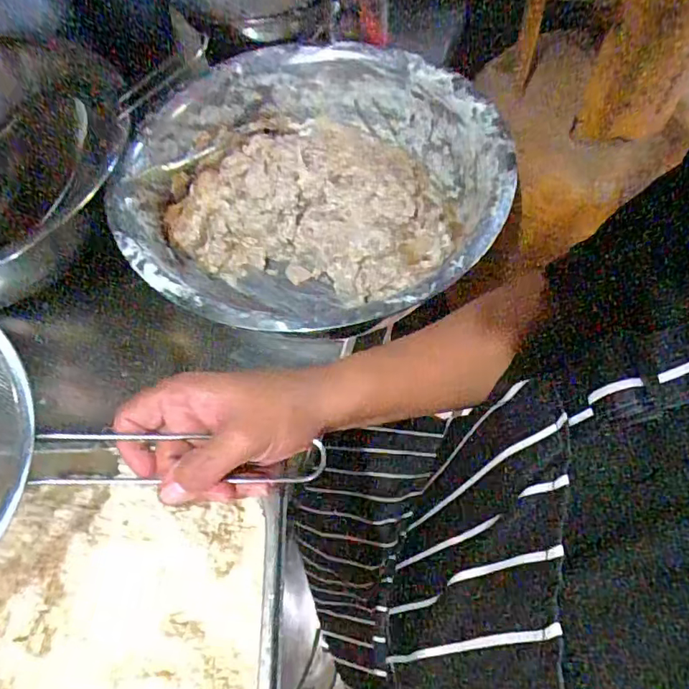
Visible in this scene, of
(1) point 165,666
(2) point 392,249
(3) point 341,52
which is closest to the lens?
(1) point 165,666

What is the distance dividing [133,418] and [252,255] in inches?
11.14

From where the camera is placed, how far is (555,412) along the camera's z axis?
328mm

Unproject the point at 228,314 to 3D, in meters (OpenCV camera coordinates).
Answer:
(-0.086, -0.022, 0.399)

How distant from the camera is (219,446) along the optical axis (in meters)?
0.290

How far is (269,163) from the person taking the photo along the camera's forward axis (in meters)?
0.531

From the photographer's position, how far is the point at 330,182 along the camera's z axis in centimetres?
52.9

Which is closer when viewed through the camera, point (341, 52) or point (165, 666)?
point (165, 666)

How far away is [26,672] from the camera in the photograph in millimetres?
357

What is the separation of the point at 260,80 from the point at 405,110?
157mm

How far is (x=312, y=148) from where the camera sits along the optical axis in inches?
21.09

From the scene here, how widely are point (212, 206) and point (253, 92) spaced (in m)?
0.145

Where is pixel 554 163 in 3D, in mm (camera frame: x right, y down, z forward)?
(207, -178, 527)

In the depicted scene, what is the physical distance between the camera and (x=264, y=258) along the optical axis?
1.811ft

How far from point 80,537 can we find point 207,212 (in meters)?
0.318

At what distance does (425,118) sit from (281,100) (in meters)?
0.162

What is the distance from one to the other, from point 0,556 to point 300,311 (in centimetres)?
30.7

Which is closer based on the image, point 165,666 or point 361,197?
point 165,666

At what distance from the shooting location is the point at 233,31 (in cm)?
55.4

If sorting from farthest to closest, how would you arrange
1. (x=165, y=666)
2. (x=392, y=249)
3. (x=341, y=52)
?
1. (x=341, y=52)
2. (x=392, y=249)
3. (x=165, y=666)

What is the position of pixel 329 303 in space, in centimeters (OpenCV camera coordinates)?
(-1.5, -4.1, 52.8)

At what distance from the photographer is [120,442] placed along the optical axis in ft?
1.003

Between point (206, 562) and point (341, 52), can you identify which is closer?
point (206, 562)
